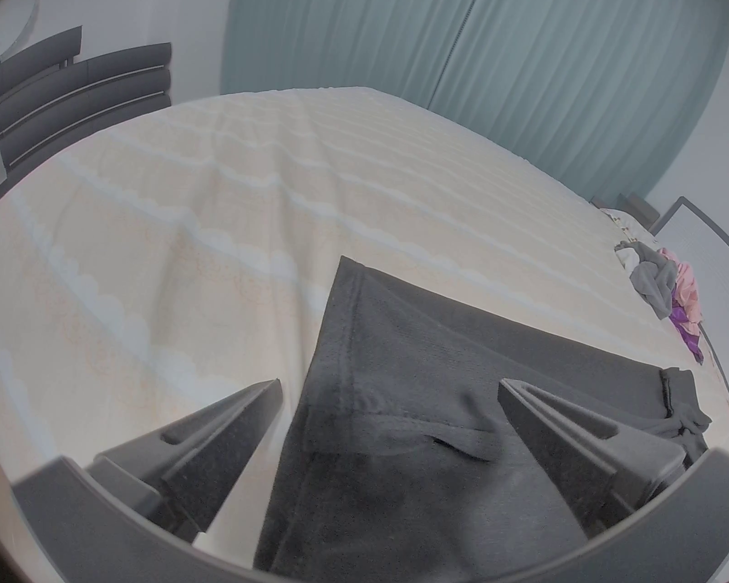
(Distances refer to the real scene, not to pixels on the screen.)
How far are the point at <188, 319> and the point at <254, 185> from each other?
approximately 0.132 meters
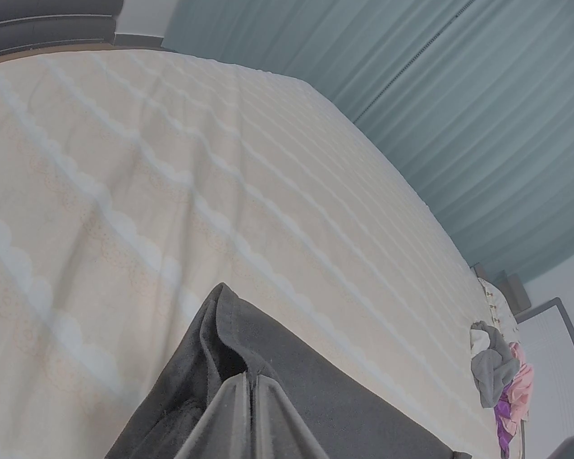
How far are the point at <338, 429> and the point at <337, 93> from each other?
approximately 1.586 meters
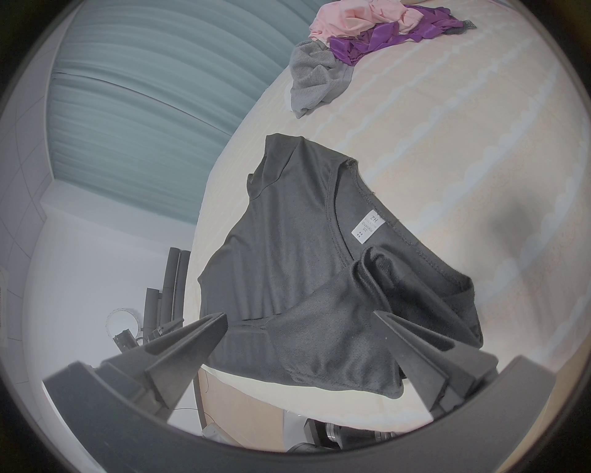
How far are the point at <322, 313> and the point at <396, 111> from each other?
approximately 0.258 meters
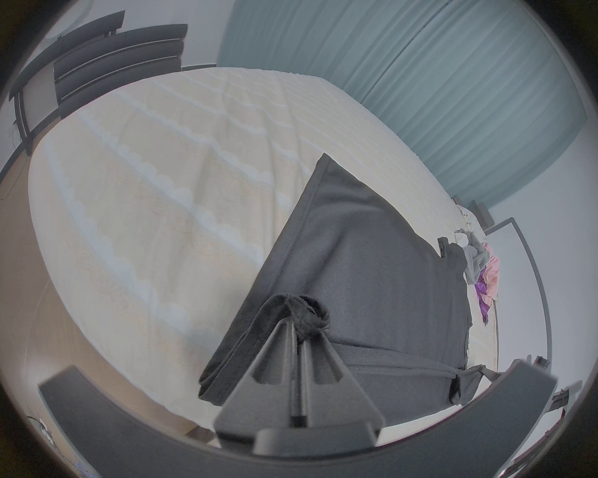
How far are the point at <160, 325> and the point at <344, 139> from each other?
approximately 0.453 meters
